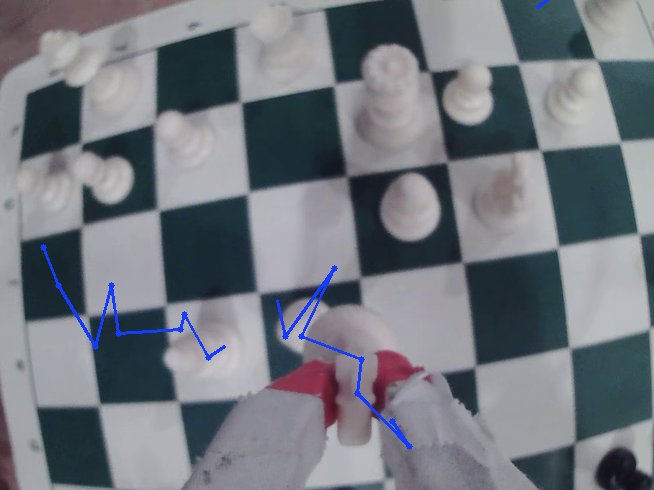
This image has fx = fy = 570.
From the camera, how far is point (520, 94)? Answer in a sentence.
That's 7.9 inches.
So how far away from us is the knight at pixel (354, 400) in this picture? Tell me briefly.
Roughly 3.9 inches.
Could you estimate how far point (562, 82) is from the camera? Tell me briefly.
About 7.8 inches from the camera.
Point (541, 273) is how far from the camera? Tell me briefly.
Depth: 7.5 inches.
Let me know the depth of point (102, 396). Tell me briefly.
8.1 inches or so.
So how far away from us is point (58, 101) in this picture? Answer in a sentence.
It's about 8.9 inches away.
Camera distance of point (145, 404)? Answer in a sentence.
It's about 8.0 inches away.
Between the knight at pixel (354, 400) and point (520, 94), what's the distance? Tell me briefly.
About 5.9 inches, straight-line.
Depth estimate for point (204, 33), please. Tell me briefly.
About 8.7 inches from the camera.
